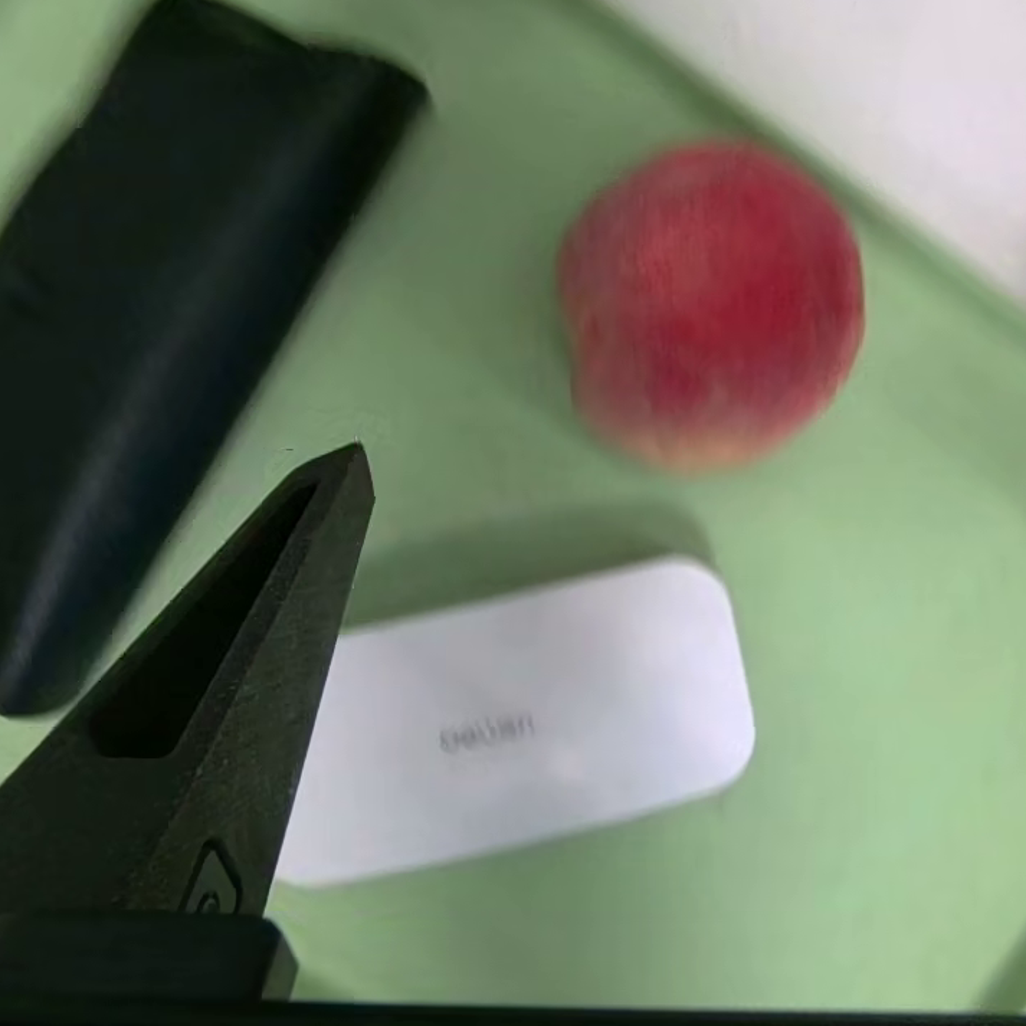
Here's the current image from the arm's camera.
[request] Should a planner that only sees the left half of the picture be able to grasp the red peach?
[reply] no
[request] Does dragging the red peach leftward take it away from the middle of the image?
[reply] no
